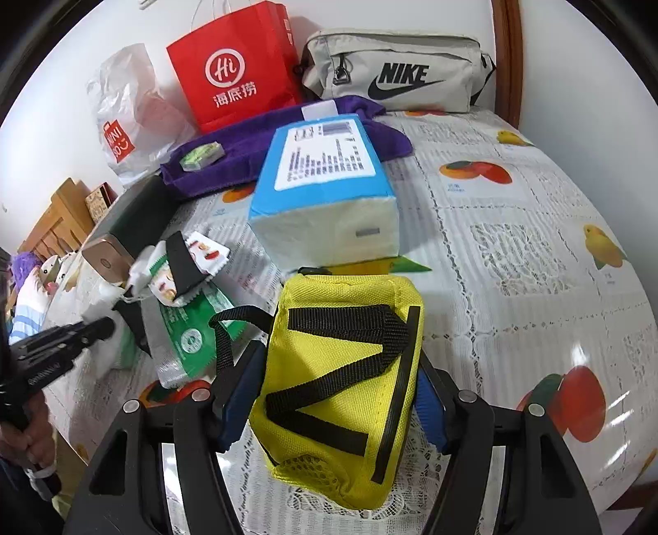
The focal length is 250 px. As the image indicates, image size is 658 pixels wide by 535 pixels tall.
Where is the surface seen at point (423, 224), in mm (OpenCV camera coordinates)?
(71, -44, 189)

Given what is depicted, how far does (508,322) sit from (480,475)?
0.12 meters

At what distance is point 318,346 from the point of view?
11.1cm

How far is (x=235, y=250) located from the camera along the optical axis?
0.21m

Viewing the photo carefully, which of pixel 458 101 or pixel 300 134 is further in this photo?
pixel 458 101

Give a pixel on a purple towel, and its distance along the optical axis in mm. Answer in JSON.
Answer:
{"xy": [247, 144], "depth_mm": 367}

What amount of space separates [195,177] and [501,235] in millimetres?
329

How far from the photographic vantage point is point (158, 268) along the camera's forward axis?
18.1 cm

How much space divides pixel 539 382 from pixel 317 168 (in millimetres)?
193

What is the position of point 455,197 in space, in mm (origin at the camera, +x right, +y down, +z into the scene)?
(110, -75, 204)

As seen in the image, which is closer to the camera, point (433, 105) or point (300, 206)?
point (300, 206)

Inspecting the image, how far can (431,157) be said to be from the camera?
10.03 inches

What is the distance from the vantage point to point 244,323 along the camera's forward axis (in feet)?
0.47

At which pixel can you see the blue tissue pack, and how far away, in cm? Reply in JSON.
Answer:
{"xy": [325, 194], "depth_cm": 13.8}

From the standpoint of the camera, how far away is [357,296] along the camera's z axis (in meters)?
0.11

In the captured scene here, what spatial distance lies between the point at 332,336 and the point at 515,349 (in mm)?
109

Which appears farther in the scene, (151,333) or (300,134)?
(300,134)

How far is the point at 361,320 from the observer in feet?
0.36

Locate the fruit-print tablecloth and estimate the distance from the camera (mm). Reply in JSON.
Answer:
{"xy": [514, 247], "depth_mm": 160}

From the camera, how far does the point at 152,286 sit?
168mm
